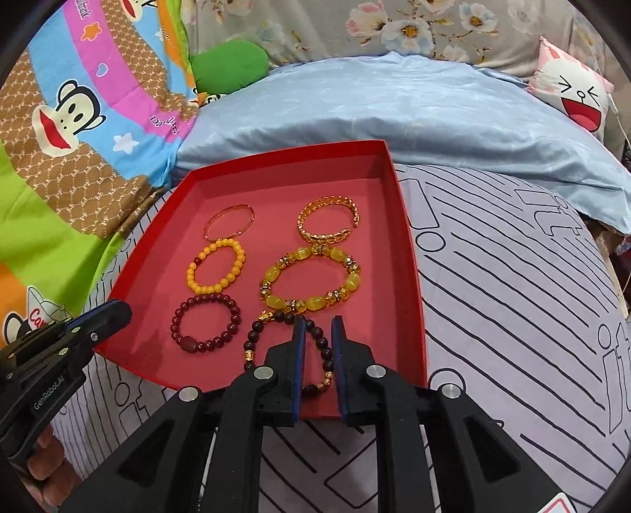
### Depth order question: does point (344, 181) come after point (441, 325) going away from the camera?
yes

### dist point (431, 130) to point (237, 236) in inches? No need to be exact.
12

### From this vantage point, how far off is point (302, 224) in inches? No need to be exact.
9

### Quick one: point (237, 236) or point (353, 131), which is farther out from the camera?
point (353, 131)

